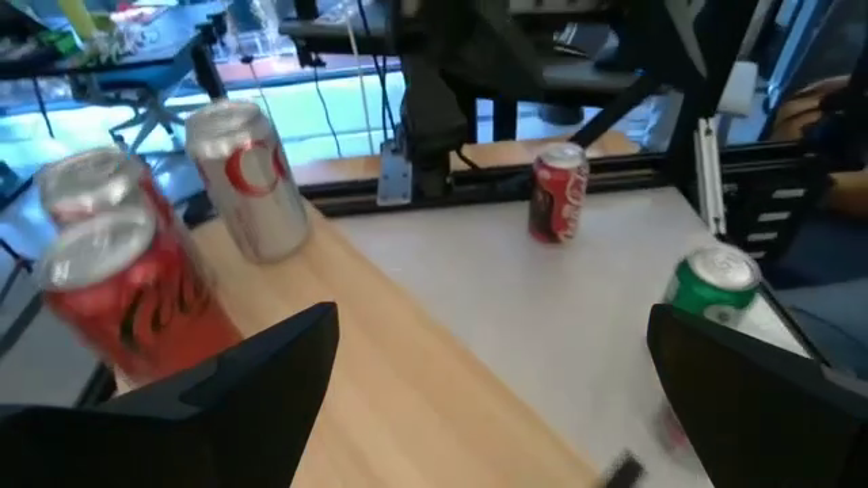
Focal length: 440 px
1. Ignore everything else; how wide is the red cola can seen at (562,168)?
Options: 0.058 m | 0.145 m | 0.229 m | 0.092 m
0.058 m
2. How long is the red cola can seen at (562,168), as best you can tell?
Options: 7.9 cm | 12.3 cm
12.3 cm
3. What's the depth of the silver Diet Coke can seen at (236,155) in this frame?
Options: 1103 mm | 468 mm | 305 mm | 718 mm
305 mm
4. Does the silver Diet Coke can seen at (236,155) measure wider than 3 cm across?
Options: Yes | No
Yes
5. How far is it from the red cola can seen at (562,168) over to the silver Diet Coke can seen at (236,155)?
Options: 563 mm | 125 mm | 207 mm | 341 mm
341 mm
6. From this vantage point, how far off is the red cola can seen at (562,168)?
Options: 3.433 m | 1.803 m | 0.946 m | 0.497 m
0.497 m
